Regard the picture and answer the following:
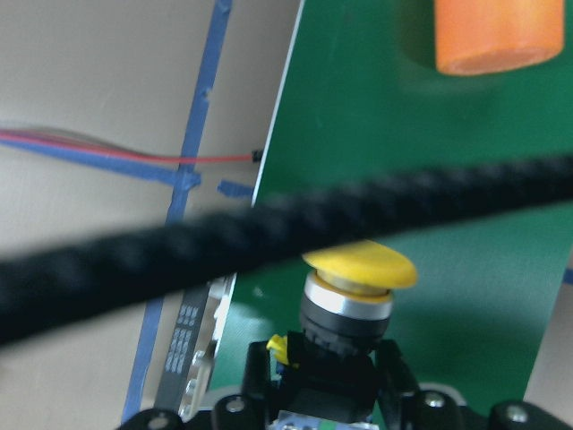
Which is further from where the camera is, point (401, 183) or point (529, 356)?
point (529, 356)

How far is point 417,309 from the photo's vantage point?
0.190 metres

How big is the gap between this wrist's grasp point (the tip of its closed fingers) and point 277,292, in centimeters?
4.0

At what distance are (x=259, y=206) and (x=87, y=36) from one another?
0.595 feet

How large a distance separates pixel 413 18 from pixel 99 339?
0.833ft

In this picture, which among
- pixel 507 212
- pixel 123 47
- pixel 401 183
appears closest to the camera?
pixel 401 183

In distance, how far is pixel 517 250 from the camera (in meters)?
0.189

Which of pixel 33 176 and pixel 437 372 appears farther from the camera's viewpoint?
pixel 33 176

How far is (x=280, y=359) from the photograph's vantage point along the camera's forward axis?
14.1 centimetres

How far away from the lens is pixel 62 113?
250mm

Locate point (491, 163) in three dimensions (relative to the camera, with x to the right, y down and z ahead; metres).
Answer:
(0.088, -0.023, 0.180)

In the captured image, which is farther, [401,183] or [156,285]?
[401,183]

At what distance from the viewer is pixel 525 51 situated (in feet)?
0.541

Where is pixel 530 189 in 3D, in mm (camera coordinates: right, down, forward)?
(100, -11, 171)

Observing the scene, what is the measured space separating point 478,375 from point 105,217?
224mm

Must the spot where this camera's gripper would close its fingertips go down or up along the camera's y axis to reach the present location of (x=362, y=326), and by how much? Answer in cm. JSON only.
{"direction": "up", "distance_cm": 2.2}

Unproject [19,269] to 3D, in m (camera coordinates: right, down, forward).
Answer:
(-0.074, 0.014, 0.113)

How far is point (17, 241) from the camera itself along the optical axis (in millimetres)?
257

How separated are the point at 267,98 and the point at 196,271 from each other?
15.4cm

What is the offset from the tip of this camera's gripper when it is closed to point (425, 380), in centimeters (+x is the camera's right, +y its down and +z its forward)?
(5.1, 1.9, 3.4)

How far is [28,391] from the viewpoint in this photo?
0.267 metres

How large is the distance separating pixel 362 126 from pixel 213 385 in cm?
13.6

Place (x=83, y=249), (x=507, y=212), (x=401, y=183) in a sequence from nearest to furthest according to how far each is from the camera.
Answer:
1. (x=83, y=249)
2. (x=401, y=183)
3. (x=507, y=212)

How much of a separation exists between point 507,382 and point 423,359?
4.2 centimetres

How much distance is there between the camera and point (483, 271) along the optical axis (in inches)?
7.47

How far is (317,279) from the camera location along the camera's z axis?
0.143 metres

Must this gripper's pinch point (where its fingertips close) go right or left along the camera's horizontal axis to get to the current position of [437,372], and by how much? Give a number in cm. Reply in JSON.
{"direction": "right", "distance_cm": 5.7}
